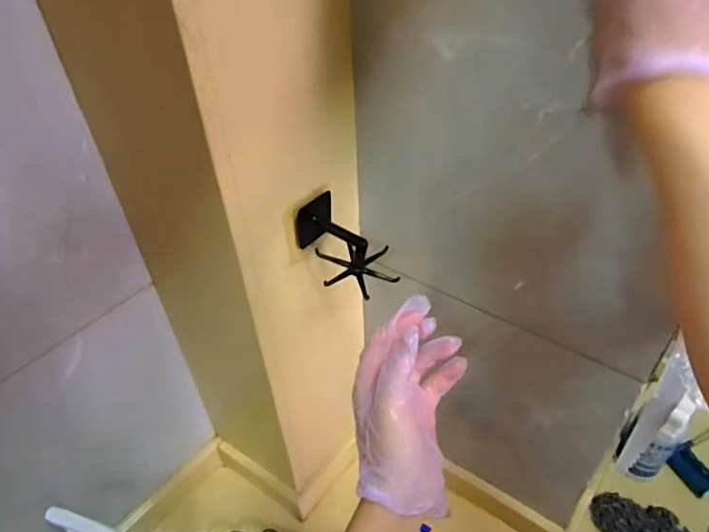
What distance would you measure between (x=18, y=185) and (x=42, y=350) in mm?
167

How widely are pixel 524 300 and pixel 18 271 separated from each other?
473mm

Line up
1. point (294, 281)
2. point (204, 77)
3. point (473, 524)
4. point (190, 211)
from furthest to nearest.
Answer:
1. point (473, 524)
2. point (190, 211)
3. point (294, 281)
4. point (204, 77)

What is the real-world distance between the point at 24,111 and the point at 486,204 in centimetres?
40.0

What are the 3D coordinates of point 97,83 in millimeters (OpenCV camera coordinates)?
(-230, -161, 515)

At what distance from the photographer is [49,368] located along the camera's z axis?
55.4 centimetres

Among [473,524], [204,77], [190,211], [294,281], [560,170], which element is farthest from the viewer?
[473,524]

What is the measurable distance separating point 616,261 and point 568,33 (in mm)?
182

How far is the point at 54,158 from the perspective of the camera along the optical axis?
1.634 ft

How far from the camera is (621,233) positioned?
427mm

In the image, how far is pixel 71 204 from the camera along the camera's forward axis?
0.522m

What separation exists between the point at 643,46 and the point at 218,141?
0.287 metres

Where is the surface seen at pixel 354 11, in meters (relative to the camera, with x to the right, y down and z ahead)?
(0.002, -0.215, 0.488)

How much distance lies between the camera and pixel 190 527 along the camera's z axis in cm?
75.8

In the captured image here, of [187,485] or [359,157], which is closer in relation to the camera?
[359,157]

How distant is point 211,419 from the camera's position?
2.712ft

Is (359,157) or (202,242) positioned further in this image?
(202,242)

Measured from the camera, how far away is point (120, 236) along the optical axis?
0.576 metres

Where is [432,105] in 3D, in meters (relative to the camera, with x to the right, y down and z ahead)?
(0.070, -0.138, 0.489)

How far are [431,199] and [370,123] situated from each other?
0.095m

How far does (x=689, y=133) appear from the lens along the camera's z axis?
292 mm

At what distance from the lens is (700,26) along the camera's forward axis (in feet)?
0.996
